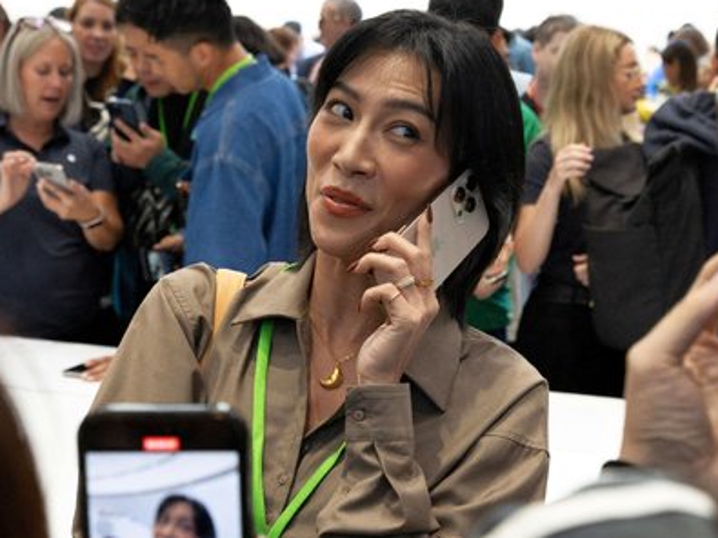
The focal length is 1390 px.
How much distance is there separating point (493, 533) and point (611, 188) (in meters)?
3.29

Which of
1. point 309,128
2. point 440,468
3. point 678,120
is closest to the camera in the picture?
point 440,468

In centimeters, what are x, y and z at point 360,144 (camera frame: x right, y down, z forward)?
(0, -17, 191)

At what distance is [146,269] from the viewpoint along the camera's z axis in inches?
158

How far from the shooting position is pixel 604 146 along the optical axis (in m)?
3.93

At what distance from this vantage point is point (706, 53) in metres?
9.77

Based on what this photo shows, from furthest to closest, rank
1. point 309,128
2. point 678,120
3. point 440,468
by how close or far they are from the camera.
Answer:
point 678,120 > point 309,128 > point 440,468

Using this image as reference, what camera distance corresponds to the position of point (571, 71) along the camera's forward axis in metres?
4.12

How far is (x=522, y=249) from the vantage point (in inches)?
155

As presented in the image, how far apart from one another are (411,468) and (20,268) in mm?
2532

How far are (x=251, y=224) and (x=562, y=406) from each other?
0.86 m

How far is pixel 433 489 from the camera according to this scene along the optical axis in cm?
169

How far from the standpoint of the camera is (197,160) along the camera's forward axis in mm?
3505

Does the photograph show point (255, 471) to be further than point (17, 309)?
No

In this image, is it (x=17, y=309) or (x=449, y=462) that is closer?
(x=449, y=462)

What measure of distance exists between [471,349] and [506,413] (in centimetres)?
12

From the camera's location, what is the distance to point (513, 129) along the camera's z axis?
1993 mm

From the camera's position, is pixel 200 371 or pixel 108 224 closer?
pixel 200 371

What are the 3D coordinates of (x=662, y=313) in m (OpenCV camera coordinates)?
(0.81, 0.12, 3.72)

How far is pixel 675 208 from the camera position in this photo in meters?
3.61

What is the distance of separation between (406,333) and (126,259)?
8.13 feet

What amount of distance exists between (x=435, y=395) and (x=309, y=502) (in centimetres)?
20

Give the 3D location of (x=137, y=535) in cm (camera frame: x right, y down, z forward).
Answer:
(-16, 19, 101)
